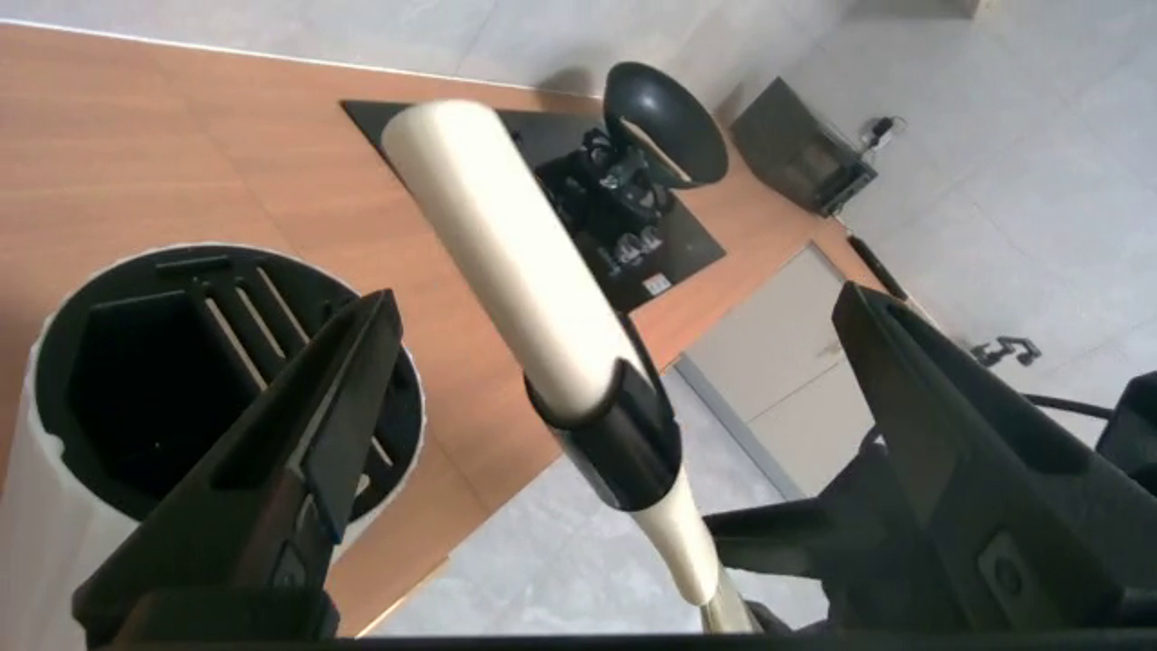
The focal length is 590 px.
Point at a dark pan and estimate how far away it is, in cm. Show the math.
Location: (667, 118)
Edge pixels: (609, 74), (716, 181)
Size in pixels = sqrt((716 - 609)**2 + (181 - 74)**2) = 151 px
True size ~ 26.7 cm
Distance from the camera = focal length * true size / size in pixels = 590 * 26.7 / 151 = 104.3 cm
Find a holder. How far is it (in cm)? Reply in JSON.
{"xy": [109, 362], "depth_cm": 20.7}
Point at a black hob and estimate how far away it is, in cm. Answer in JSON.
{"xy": [541, 147], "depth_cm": 97.0}
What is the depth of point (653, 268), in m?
0.965
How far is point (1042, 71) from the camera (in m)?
1.671
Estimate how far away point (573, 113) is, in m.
1.141
